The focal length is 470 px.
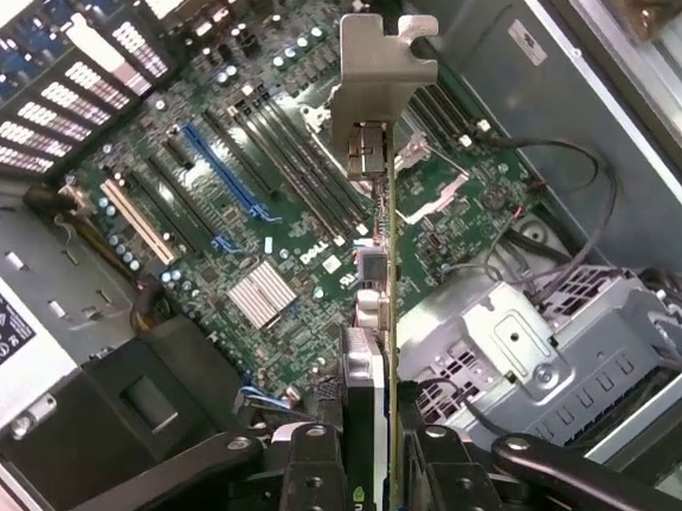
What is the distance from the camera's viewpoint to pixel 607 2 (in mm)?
420

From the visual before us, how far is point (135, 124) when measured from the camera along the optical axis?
1.292ft

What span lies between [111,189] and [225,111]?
11.4 centimetres

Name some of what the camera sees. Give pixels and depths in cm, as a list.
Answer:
- motherboard [259,244]: 39.9 cm
- gpu [373,325]: 15.2 cm

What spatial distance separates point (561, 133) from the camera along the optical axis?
0.328 metres

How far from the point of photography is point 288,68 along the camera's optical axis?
0.396 m

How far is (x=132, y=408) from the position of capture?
267 mm

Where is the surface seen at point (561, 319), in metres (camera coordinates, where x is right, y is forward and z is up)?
(0.163, 0.341, -0.048)

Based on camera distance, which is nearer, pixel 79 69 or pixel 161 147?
pixel 79 69

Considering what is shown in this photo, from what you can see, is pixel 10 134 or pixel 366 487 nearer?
pixel 366 487

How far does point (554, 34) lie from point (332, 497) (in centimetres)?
27.1

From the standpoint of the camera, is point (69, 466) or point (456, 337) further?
point (456, 337)

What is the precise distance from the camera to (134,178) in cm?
38.8

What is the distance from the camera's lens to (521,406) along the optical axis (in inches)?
13.05

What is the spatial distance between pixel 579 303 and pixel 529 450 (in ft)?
0.921

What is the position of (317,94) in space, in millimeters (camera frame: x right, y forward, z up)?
(-20, 398, 138)

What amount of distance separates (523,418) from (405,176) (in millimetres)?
211

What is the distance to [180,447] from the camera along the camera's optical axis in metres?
0.269
